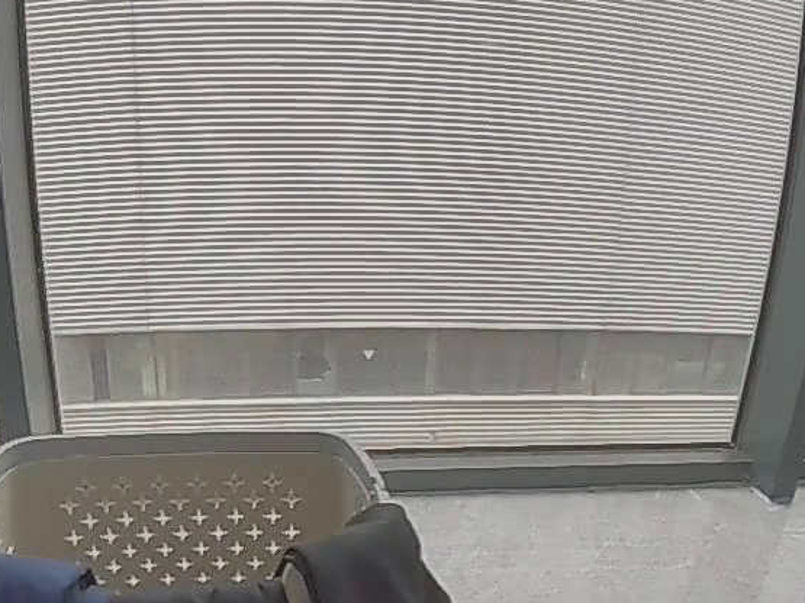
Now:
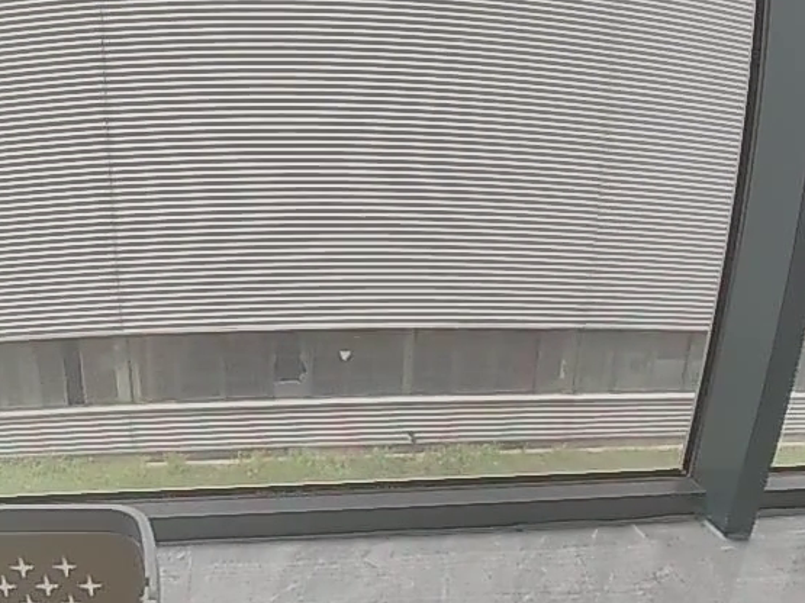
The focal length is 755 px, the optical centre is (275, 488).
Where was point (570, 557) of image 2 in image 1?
[639, 514]
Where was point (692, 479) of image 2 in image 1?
[740, 450]
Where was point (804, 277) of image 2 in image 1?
out of view
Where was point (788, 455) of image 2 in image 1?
out of view
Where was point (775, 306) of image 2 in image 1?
out of view
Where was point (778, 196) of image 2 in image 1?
out of view
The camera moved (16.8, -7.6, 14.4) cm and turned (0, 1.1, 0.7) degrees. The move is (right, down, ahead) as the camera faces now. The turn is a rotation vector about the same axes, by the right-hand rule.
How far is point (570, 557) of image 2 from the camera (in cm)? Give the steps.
In image 1: (639, 514)
Lens distortion: too large to triangulate
Depth by eye ≈ 121.1 cm
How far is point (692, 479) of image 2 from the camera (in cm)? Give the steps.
In image 1: (740, 450)
Lens distortion: too large to triangulate
Depth by eye ≈ 135.2 cm
